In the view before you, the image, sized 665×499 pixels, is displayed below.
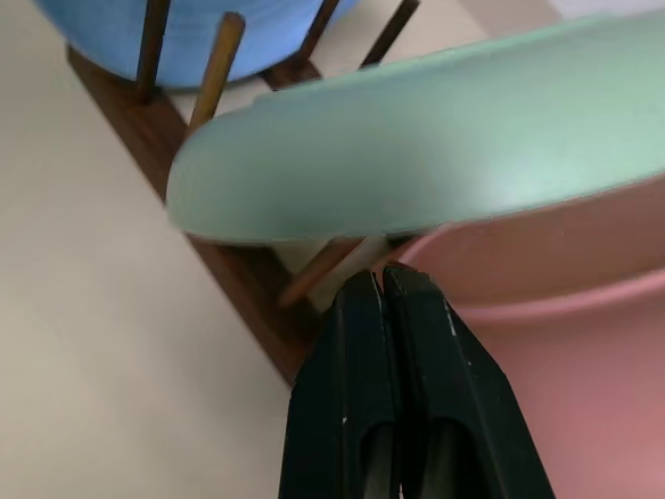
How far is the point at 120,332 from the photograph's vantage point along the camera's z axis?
0.592 feet

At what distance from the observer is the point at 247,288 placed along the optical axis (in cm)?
19.3

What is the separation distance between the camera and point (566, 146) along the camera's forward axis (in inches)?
2.87

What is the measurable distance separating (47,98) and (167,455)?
0.562 ft

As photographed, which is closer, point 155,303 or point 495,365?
point 495,365

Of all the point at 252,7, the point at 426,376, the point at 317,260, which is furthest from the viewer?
the point at 252,7

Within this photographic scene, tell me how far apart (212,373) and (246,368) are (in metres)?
0.015

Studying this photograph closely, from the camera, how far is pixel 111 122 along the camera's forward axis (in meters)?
0.216

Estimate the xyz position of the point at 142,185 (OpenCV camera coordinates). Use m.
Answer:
(-0.090, -0.031, 0.215)

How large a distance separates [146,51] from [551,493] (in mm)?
199

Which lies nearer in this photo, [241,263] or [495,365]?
[495,365]

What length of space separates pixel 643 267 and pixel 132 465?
0.170 meters

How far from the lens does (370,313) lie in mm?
72

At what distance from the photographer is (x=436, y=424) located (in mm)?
57

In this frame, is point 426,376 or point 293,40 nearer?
point 426,376

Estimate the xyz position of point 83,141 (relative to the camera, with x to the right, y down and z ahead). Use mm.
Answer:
(-117, -50, 211)

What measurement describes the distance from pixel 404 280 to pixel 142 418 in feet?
0.451

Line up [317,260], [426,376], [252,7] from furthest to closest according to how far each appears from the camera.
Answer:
[252,7]
[317,260]
[426,376]

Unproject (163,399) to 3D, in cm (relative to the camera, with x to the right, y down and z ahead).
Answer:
(-6.6, 5.9, 17.6)

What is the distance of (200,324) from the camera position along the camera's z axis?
196 mm

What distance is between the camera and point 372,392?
2.36 inches

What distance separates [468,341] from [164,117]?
0.632ft

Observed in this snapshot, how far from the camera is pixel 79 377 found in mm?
167
